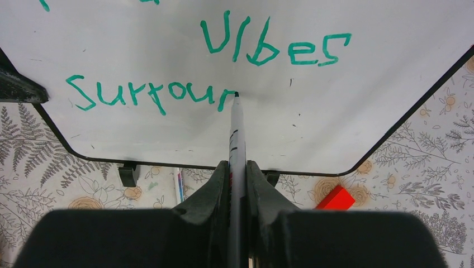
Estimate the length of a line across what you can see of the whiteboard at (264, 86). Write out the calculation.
Physical span ≈ 27.6 cm
Opposite edges: (43, 86), (431, 86)
Span in the image = 431 − 43 = 388 px
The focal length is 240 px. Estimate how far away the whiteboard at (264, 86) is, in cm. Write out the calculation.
Distance from the camera = focal length × physical span / span in the image = 240 × 27.6 / 388 = 17.1 cm
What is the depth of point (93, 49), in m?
0.145
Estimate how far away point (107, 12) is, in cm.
12.8
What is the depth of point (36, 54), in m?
0.147
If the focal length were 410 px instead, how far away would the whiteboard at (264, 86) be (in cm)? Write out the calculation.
Distance from the camera = focal length × physical span / span in the image = 410 × 27.6 / 388 = 29.2 cm
